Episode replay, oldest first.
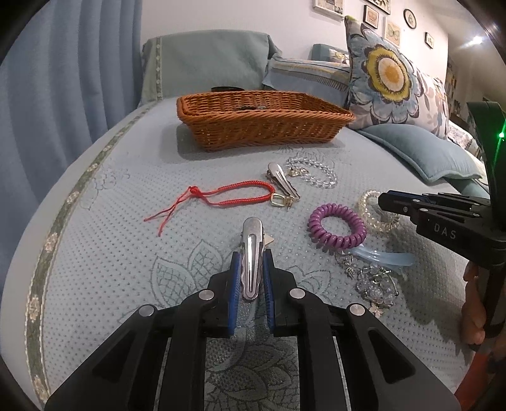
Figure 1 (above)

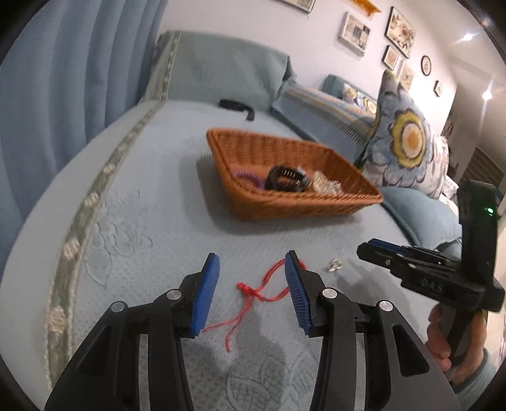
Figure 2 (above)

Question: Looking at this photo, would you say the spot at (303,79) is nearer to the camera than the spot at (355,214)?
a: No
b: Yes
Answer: a: No

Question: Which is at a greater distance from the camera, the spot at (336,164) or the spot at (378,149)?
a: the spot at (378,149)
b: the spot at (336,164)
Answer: a: the spot at (378,149)

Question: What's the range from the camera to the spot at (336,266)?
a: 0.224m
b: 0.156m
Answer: a: 0.224m

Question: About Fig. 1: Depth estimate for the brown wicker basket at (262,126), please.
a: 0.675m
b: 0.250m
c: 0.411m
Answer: b: 0.250m

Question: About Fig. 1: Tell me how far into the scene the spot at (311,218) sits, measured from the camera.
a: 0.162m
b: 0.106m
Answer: a: 0.162m

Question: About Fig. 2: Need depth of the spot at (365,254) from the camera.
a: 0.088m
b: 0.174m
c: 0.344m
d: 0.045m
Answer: b: 0.174m

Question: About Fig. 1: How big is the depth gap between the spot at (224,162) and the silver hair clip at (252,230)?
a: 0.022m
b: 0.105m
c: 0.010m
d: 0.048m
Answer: b: 0.105m

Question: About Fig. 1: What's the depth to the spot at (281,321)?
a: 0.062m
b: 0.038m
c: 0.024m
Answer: a: 0.062m

